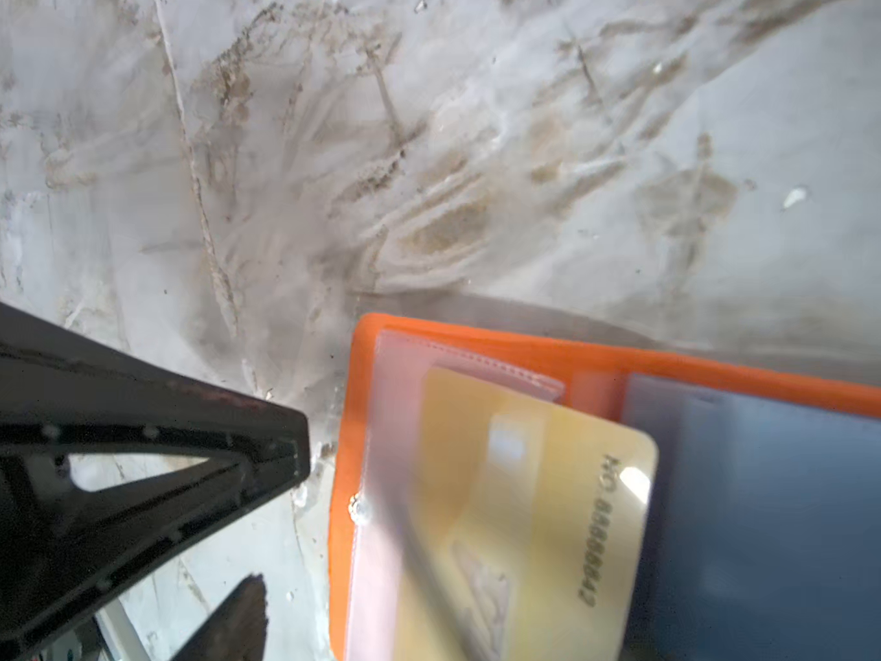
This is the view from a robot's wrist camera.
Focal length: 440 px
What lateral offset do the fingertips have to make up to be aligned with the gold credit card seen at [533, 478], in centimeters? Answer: Right: 2.2 centimeters
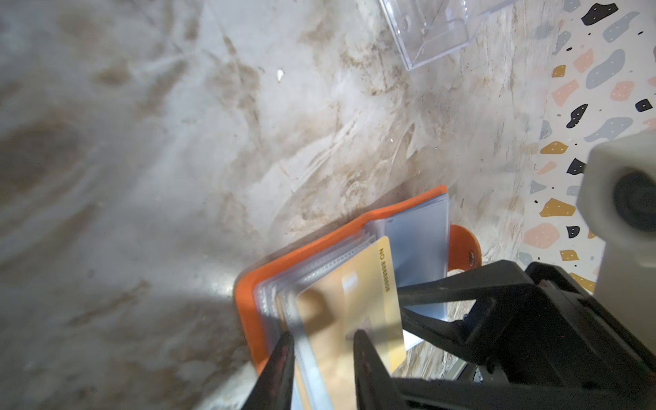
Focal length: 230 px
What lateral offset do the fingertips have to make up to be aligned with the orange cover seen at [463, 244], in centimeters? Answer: Right: 10.5 centimeters
